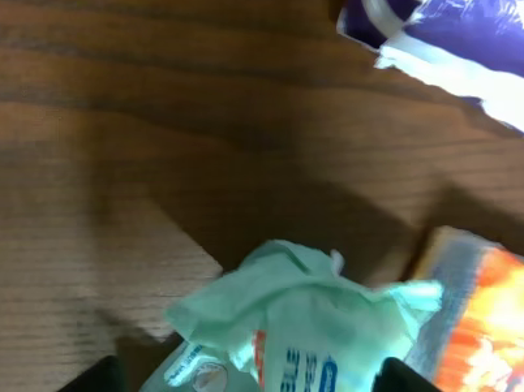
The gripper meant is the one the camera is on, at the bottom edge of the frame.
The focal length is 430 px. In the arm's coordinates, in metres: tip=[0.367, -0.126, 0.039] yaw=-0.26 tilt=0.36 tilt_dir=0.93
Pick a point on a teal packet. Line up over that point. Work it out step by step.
Teal packet: at (293, 328)
Going straight down, the gripper lands at: (238, 364)
Gap right in the picture ~ 0.013 m
Gap up in the picture ~ 0.009 m
Picture right, in the arm's axes = (cos(yaw), sin(yaw)) = (cos(-0.26), sin(-0.26)) = (0.966, -0.257)
Picture up, in the arm's axes = (-sin(yaw), cos(yaw)) = (0.257, 0.966)
Move = gap right * picture right + gap up * picture up = 0.013 * (0.966, -0.257) + 0.009 * (0.257, 0.966) = (0.015, 0.005) m
New position = tip + move = (0.367, -0.126) + (0.015, 0.005) = (0.382, -0.121) m
Length of the move = sqrt(0.015**2 + 0.005**2) = 0.016 m
Lined up already (within 0.02 m)? 0.016 < 0.02, so yes
